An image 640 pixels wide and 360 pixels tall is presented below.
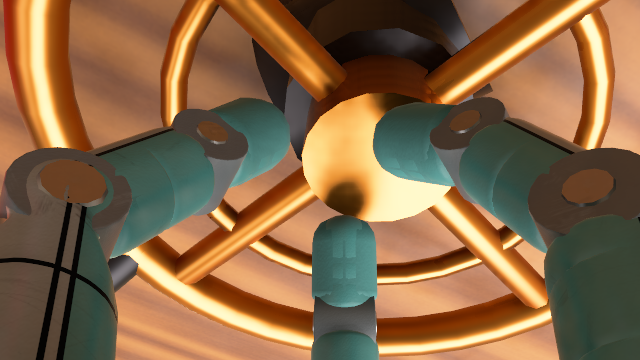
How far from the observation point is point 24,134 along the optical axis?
239mm

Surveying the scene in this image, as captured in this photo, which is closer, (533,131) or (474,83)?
(533,131)

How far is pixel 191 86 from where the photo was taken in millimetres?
220

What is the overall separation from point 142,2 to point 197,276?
0.105m

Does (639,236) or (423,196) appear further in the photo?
(423,196)

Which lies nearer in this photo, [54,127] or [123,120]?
[54,127]

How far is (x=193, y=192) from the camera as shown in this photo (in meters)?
0.097

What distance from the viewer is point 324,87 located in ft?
0.471

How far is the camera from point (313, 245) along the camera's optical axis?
147mm

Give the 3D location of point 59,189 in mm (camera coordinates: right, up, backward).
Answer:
(-37, -1, -75)

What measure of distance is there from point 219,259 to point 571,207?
135mm

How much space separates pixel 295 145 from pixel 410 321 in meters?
0.092

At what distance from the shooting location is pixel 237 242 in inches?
7.14

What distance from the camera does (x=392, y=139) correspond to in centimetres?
12.0

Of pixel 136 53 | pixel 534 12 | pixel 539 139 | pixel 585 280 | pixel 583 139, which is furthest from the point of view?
pixel 136 53

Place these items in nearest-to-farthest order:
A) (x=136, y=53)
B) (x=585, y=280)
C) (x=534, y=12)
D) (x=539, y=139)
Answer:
(x=585, y=280)
(x=539, y=139)
(x=534, y=12)
(x=136, y=53)

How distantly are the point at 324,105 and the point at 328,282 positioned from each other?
0.047 metres

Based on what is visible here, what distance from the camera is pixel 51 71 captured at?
5.73 inches

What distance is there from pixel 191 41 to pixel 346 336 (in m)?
0.087

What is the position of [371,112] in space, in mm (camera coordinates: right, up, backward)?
(13, 18, -137)

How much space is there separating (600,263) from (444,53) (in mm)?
96

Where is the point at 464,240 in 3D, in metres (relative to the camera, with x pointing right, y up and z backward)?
(0.048, -0.020, -0.176)

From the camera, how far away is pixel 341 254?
0.141 metres
